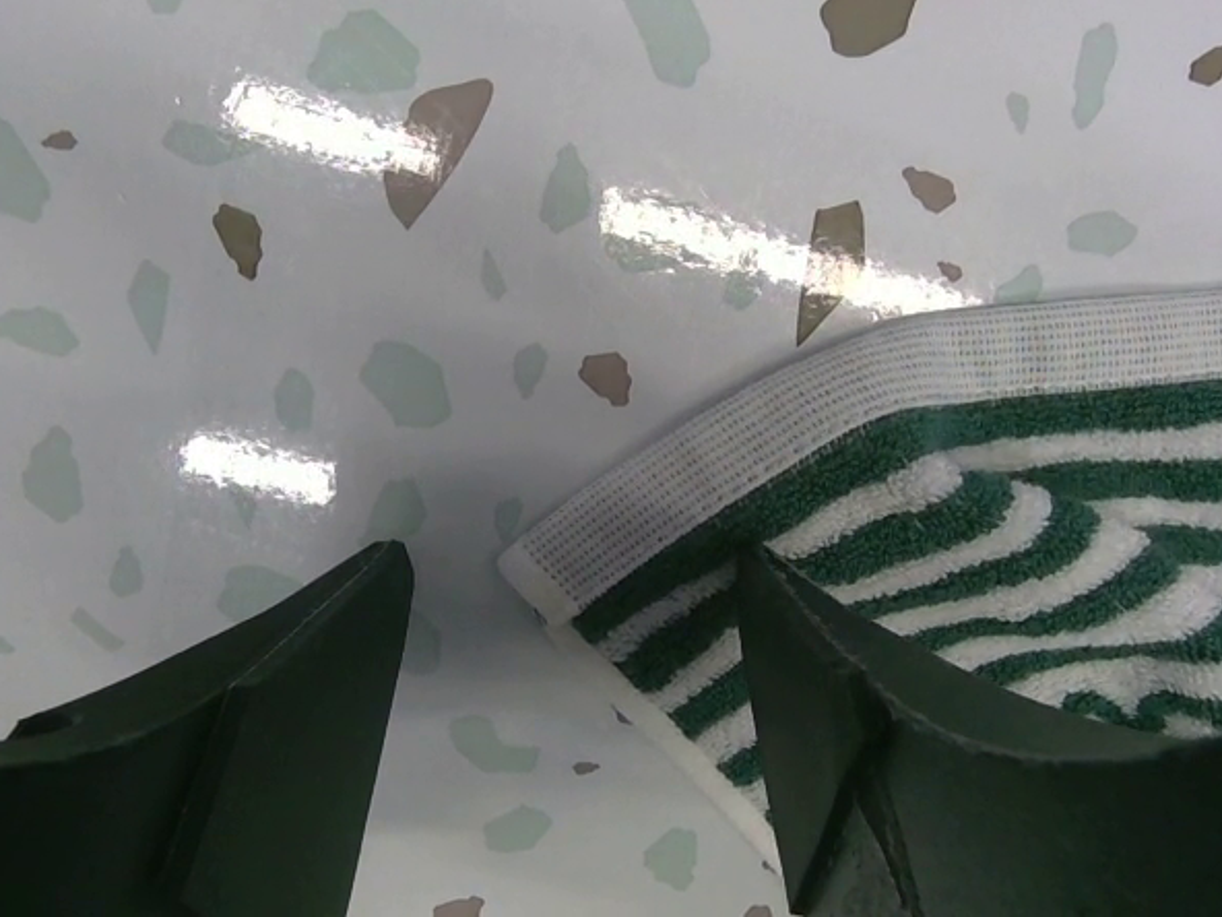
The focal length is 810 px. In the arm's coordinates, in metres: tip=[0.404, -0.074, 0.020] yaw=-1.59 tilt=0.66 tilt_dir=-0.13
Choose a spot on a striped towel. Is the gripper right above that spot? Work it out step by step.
Striped towel: at (1016, 484)
Going straight down, the gripper lands at: (567, 548)
Gap right in the picture ≈ 0.089 m
Gap up in the picture ≈ 0.012 m
Picture right, in the arm's axes = (cos(yaw), sin(yaw)) = (cos(-1.59), sin(-1.59)) = (-0.019, -1.000)
Picture up, in the arm's axes = (-sin(yaw), cos(yaw)) = (1.000, -0.019)
Move = gap right · picture right + gap up · picture up = 0.089 · (-0.019, -1.000) + 0.012 · (1.000, -0.019) = (0.010, -0.089) m
Goal = tip + move = (0.404, -0.074) + (0.010, -0.089) = (0.414, -0.163) m
Length of the move = √(0.010² + (-0.089)²) = 0.090 m
Lined up (within 0.02 m)? 0.090 ≥ 0.02, so no
